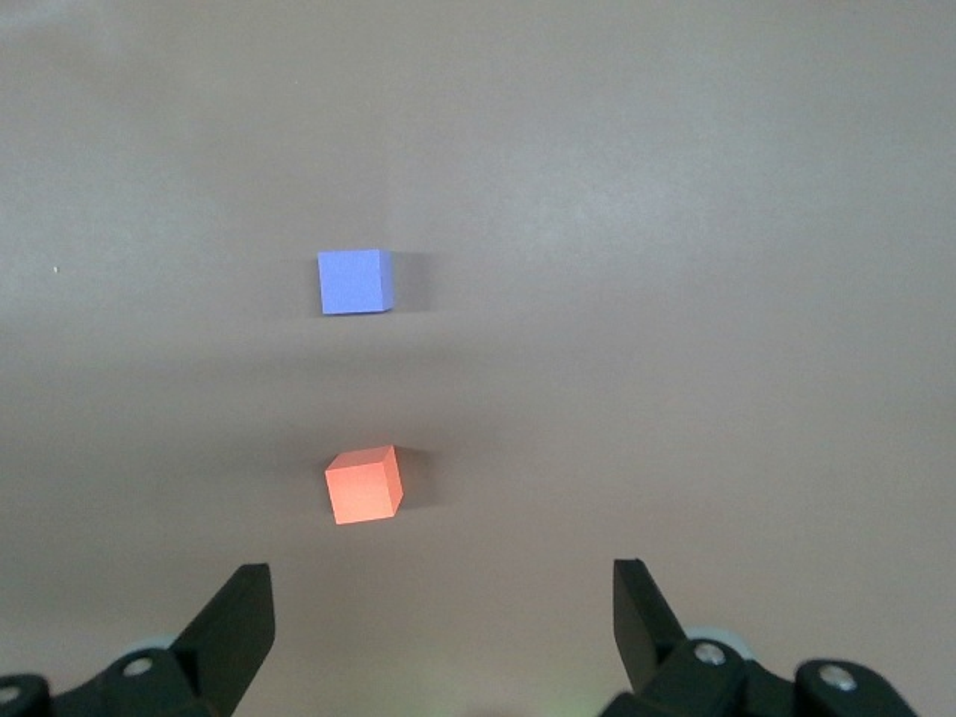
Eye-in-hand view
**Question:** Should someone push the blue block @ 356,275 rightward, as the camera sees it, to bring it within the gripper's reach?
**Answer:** Yes.

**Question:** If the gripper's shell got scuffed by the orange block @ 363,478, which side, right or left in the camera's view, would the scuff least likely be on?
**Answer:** Right.

